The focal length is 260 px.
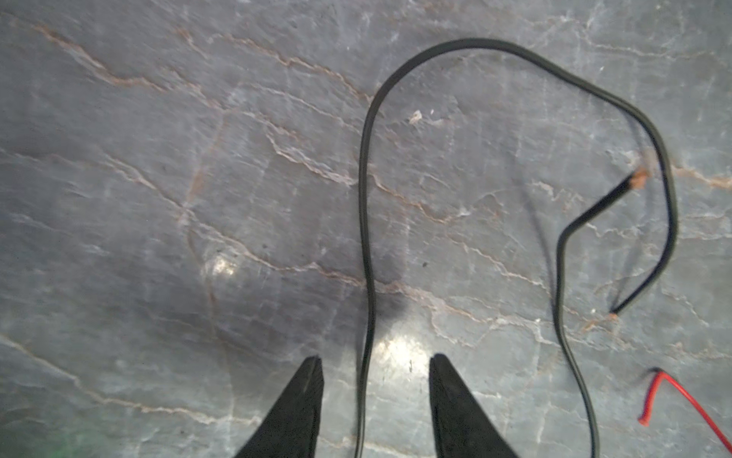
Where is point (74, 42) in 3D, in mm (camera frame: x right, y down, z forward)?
(-96, -55, 83)

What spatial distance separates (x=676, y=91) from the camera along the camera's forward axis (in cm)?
12.9

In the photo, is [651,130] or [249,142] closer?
[249,142]

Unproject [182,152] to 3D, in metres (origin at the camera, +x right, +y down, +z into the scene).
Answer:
(-0.068, -0.025, 0.093)

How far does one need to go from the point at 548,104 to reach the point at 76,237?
0.193m

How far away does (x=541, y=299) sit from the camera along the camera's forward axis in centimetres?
13.0

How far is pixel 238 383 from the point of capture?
4.22 inches

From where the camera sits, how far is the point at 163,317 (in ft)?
0.323

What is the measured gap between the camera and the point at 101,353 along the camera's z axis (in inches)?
3.79

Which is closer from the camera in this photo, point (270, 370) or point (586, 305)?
point (270, 370)

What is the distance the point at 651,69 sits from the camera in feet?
0.408

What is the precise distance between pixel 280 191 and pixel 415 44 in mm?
76

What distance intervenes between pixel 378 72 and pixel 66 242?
126mm

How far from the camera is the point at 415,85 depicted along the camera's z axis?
0.343ft

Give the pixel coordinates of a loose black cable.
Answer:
(363, 199)

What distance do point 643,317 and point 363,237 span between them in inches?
6.53

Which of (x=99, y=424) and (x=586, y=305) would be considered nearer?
(x=99, y=424)

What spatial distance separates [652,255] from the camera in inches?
5.49
